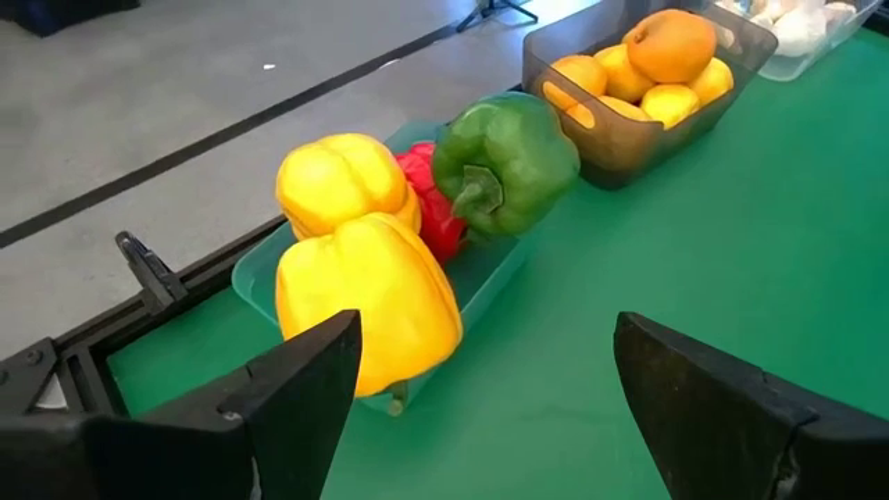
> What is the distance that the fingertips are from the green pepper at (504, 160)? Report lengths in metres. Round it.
I'd put it at 0.14 metres.
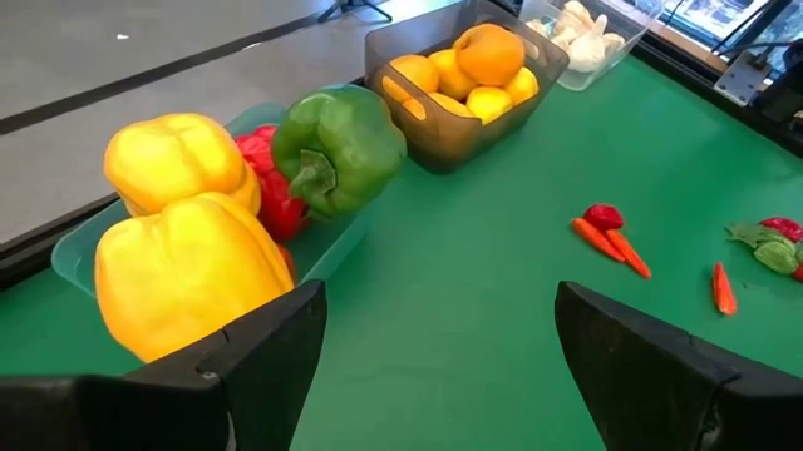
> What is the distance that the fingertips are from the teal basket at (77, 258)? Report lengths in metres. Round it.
I'd put it at 0.23 metres.
